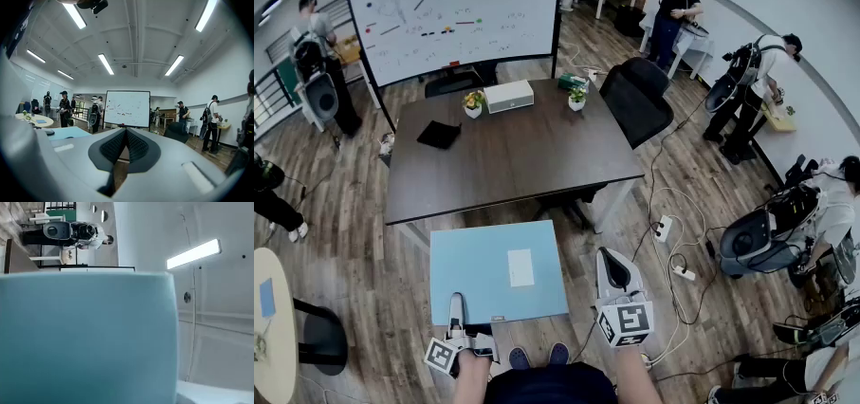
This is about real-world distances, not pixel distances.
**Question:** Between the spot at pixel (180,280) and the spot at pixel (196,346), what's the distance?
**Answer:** About 1.74 metres.

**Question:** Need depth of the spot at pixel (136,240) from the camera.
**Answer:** About 3.92 metres.

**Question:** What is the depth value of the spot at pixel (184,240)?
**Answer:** About 3.54 metres.

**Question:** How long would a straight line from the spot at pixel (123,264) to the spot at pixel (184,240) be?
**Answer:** About 1.78 metres.

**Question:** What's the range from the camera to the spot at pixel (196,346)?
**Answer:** About 3.01 metres.

